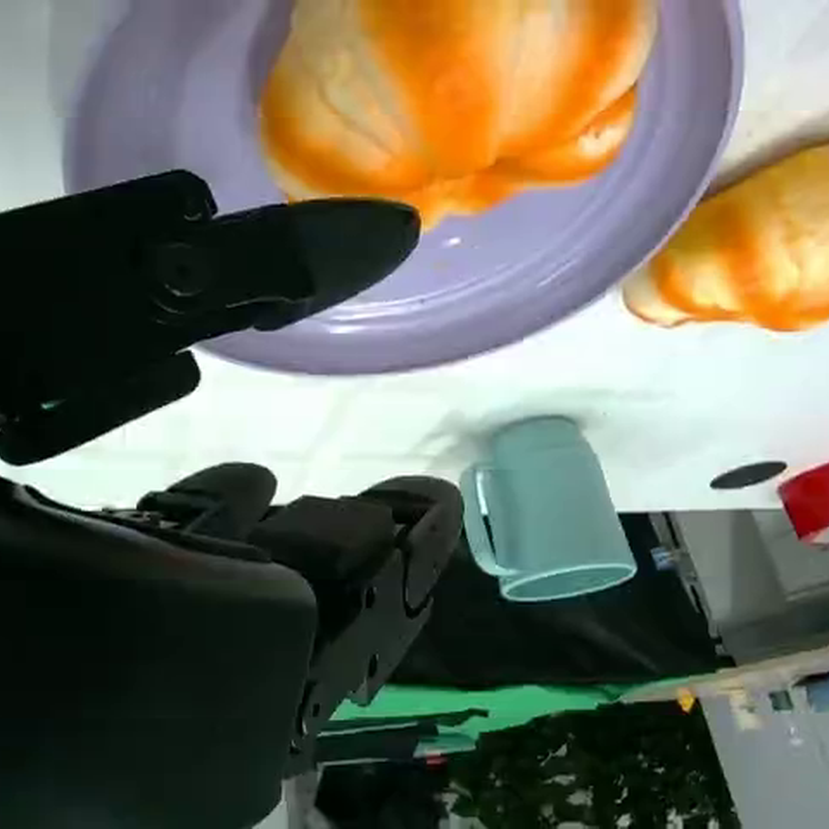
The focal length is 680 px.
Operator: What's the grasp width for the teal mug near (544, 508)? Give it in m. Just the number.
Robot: 0.088
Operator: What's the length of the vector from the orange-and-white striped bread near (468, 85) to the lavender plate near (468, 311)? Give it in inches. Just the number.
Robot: 5.5
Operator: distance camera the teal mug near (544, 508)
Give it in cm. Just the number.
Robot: 37.9
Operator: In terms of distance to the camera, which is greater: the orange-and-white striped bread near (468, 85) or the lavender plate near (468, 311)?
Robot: lavender plate
